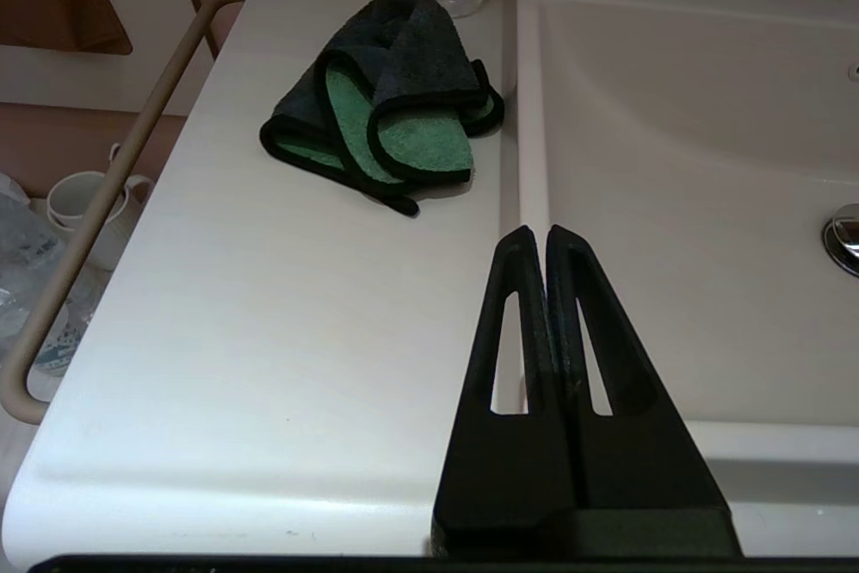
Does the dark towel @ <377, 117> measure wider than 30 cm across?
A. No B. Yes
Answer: A
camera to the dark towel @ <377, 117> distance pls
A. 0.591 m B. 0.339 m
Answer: B
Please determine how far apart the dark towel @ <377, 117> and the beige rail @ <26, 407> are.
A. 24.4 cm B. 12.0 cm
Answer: A
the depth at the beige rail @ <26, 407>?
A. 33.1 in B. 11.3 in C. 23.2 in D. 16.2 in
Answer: B
